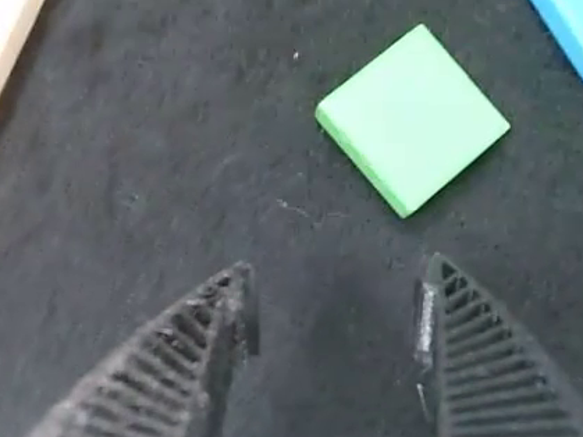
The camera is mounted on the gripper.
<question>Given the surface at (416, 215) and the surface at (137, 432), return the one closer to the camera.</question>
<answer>The surface at (137, 432).</answer>
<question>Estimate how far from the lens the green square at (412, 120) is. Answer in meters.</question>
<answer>0.155 metres.</answer>
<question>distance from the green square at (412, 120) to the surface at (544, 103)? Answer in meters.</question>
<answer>0.041 metres.</answer>
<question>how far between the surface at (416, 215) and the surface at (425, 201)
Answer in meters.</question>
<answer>0.009 metres.</answer>
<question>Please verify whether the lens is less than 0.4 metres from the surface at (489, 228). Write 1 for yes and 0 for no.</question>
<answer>1</answer>
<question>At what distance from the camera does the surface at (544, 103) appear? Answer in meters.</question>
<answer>0.168 metres.</answer>
